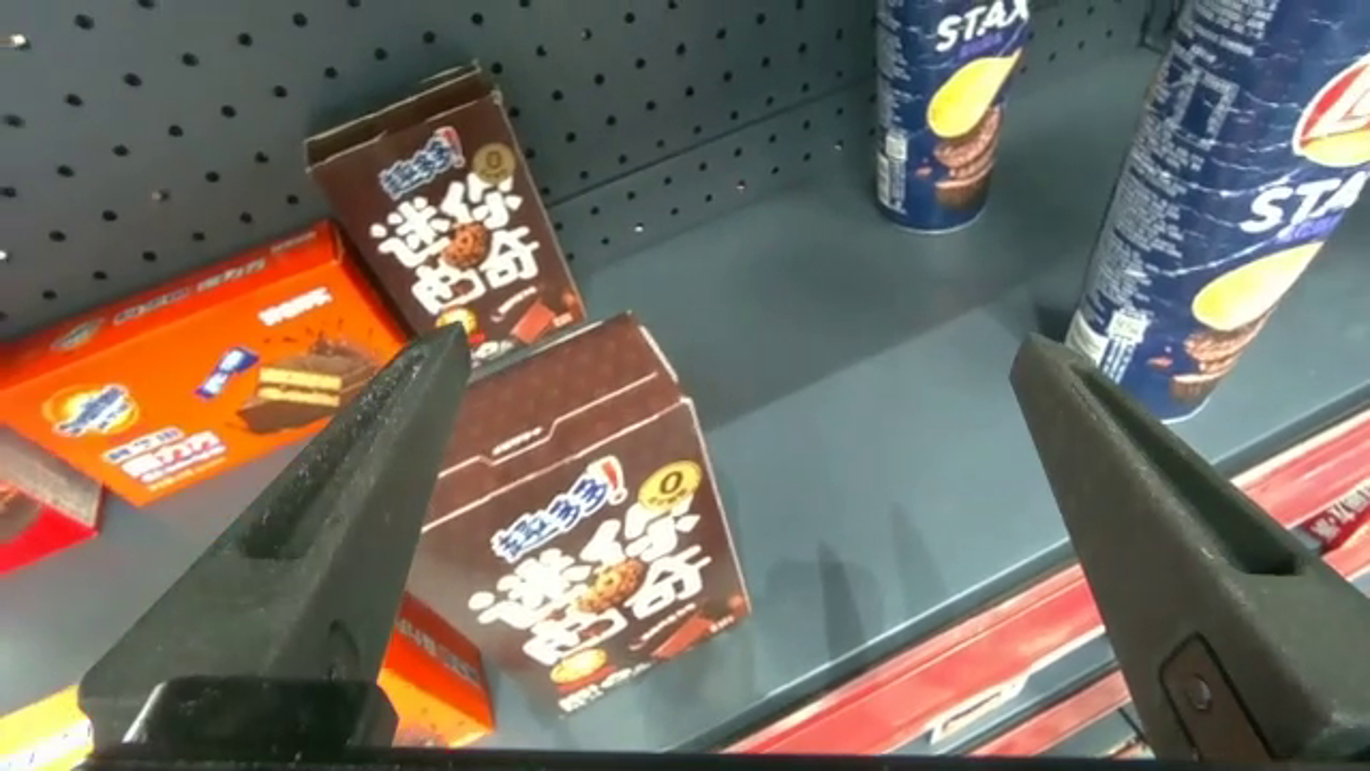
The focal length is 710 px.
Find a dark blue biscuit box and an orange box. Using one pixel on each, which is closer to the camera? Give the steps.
Dark blue biscuit box: pixel (1249, 157), depth ≈ 22.9 cm
Orange box: pixel (198, 375), depth ≈ 35.9 cm
Depths: 22.9 < 35.9
Answer: dark blue biscuit box
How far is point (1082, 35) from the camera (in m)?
0.51
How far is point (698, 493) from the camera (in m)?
0.22
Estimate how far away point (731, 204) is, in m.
0.48
